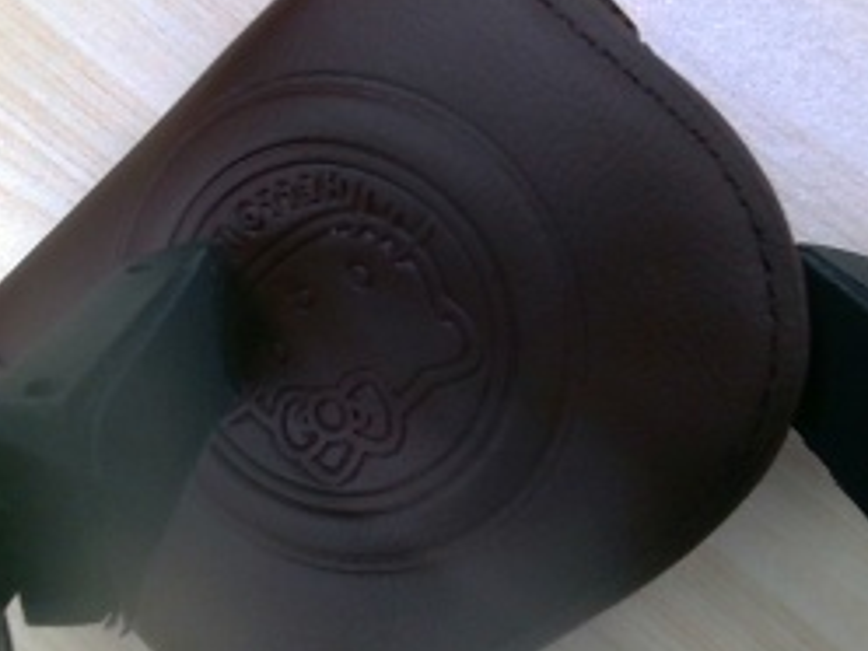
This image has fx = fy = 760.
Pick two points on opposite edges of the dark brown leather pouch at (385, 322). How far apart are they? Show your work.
Physical span: about 8.6 cm
Opposite edges: (172, 109), (643, 580)
Span in the image = sqrt((643 - 172)^2 + (580 - 109)^2) = 666 px
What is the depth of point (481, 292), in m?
0.090
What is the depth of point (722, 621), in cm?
11.8
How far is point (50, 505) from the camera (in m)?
0.065
